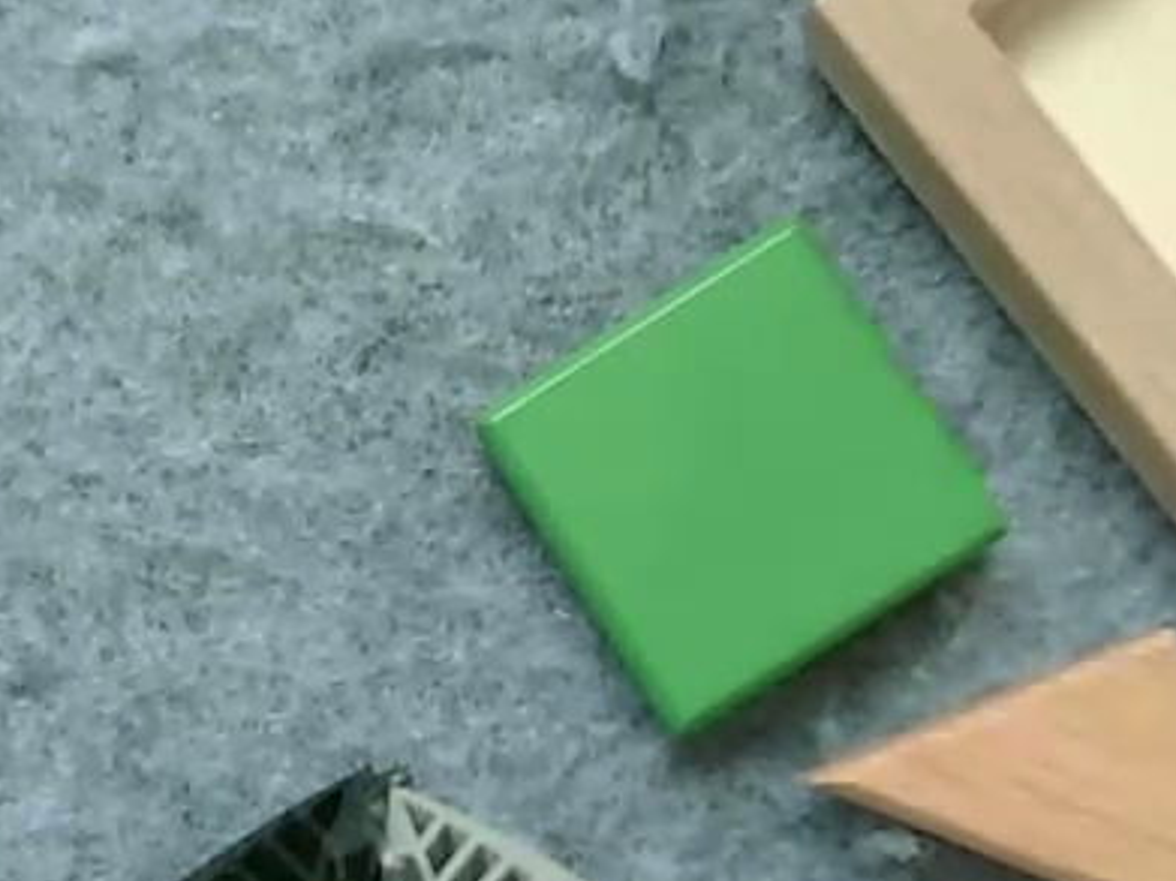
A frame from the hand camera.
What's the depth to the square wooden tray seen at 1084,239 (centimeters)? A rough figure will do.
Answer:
12 cm
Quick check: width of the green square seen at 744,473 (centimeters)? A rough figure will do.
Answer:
4 cm
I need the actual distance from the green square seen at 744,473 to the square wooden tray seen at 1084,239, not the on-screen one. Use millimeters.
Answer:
36 mm
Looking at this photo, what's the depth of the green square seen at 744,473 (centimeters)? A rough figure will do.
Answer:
12 cm
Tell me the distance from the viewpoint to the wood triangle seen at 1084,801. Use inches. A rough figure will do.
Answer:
5 in
